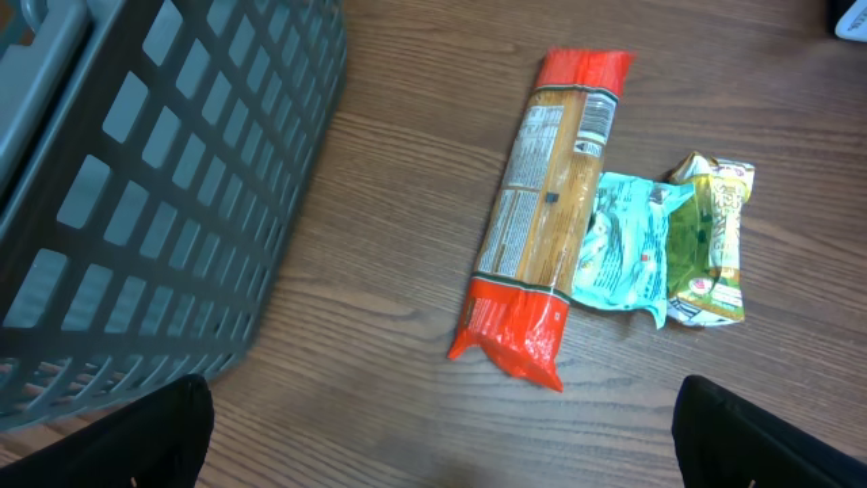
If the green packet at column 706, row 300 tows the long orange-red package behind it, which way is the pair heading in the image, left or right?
right
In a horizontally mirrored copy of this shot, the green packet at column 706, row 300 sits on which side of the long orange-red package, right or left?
left
